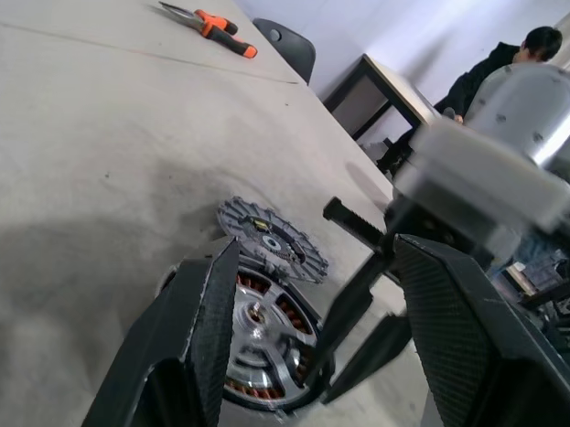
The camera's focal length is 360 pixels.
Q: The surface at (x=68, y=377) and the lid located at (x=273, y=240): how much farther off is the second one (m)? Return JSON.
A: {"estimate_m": 0.095}
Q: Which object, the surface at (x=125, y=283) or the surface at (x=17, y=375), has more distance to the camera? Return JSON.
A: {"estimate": "surface at (x=125, y=283)"}
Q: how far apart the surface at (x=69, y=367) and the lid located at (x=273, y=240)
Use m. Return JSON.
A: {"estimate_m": 0.115}
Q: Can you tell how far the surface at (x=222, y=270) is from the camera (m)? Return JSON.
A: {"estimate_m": 0.088}
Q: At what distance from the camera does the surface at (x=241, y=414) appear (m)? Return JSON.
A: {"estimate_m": 0.125}
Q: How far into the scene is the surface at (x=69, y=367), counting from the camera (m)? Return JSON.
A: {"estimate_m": 0.107}
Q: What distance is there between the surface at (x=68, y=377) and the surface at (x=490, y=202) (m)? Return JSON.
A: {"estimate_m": 0.149}
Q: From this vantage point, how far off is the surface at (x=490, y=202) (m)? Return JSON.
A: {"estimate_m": 0.127}
